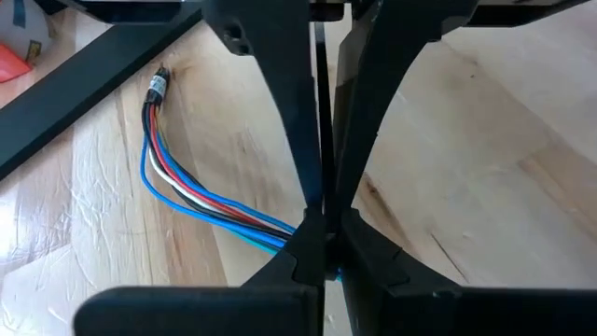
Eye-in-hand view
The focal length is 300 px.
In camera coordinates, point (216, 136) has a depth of 0.197 m.
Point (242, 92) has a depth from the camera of 0.212 m.
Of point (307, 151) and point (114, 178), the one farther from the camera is point (114, 178).
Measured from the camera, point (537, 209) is 0.131 m away.
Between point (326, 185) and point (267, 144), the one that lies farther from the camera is point (267, 144).
